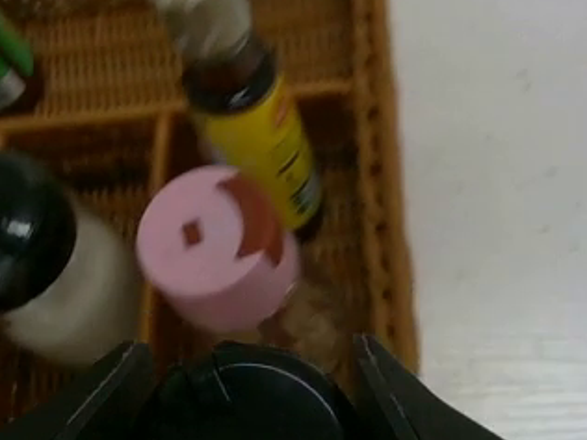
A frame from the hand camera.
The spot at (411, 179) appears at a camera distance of 36.3 cm.
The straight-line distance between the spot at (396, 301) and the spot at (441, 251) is 7.8 cm.
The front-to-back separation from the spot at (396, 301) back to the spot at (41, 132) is 7.4 cm.
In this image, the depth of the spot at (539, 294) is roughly 32.7 cm.
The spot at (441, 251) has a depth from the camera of 34.4 cm.
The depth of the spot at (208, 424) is 11.3 cm.
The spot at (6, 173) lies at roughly 25.5 cm from the camera.
